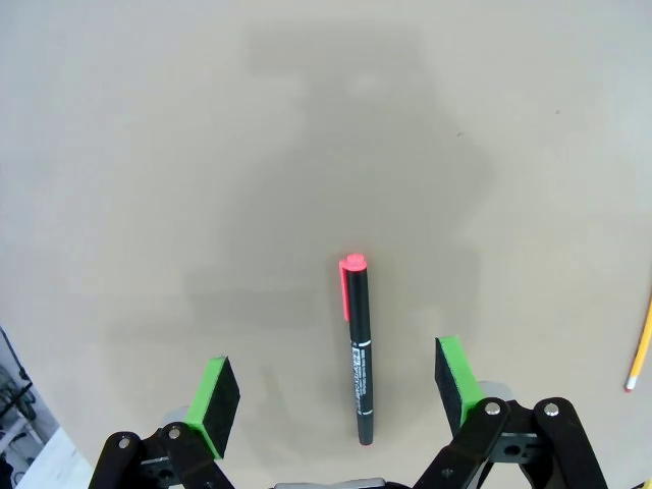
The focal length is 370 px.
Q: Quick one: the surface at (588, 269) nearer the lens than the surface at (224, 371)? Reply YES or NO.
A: NO
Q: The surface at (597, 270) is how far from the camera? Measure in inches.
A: It's 7.0 inches away.
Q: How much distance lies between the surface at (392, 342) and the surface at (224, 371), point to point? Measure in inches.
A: roughly 4.0 inches
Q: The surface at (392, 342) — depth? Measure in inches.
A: I'd say 7.8 inches.
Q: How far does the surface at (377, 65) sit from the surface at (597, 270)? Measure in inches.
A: Best guess: 6.7 inches.
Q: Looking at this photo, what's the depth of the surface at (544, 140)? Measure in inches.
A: That's 6.1 inches.
